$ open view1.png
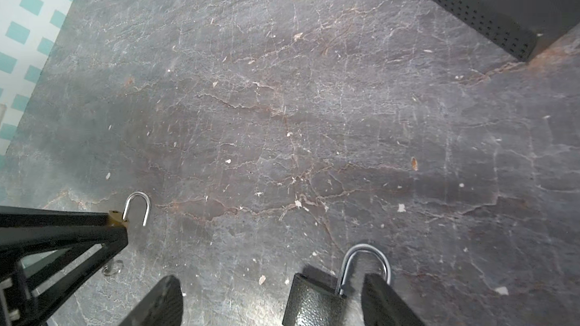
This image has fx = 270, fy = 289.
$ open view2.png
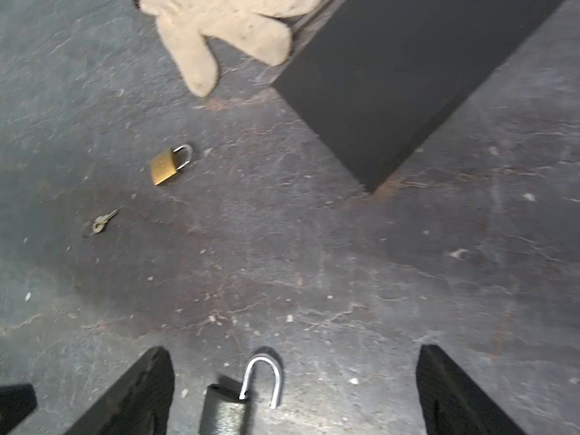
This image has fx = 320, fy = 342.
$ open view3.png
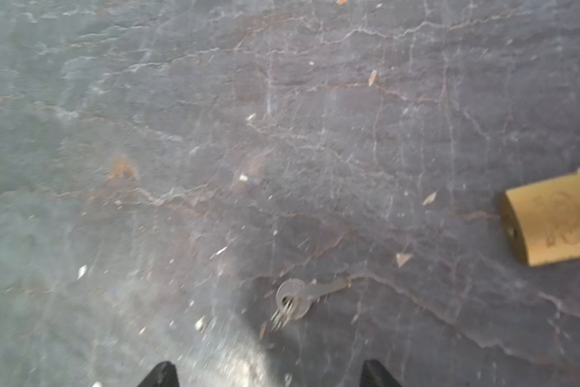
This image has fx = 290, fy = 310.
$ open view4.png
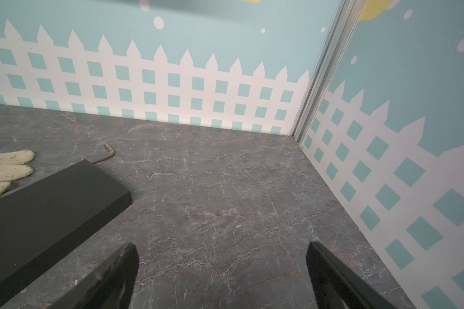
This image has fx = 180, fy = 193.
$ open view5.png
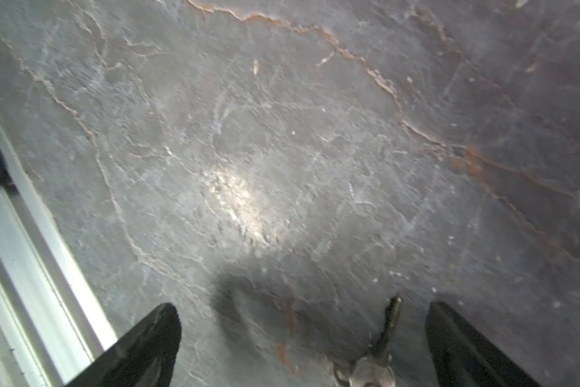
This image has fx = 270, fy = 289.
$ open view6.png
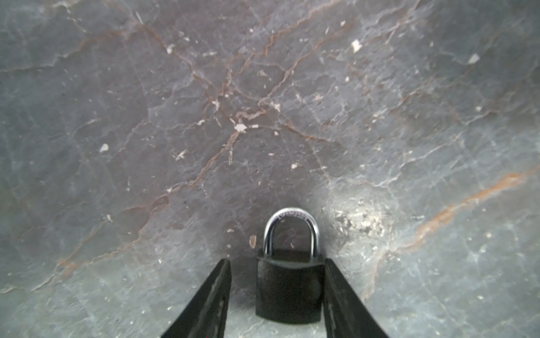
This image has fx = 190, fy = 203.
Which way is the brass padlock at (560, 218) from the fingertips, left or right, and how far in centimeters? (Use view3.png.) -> right by 9.4
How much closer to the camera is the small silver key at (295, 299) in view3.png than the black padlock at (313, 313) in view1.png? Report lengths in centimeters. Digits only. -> 2.7
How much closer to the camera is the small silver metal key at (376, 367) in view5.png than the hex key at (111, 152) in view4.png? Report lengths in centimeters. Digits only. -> 22.1
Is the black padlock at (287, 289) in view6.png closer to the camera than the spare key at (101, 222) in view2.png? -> Yes
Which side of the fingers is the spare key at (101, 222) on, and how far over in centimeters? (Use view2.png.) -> left by 18.3
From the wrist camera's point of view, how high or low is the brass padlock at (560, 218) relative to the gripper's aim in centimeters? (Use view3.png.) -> up by 4.6
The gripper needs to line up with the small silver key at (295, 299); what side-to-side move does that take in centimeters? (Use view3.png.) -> right by 1.3
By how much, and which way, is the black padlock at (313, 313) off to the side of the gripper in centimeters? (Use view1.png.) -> right by 2.5
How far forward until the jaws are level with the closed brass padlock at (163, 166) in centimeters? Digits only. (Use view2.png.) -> 19.7
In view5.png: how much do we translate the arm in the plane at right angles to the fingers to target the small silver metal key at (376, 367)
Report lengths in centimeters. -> right by 2.9 and down by 2.2
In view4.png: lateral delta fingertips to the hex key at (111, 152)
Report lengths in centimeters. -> left by 19.6
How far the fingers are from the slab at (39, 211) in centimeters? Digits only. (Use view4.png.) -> 22.4
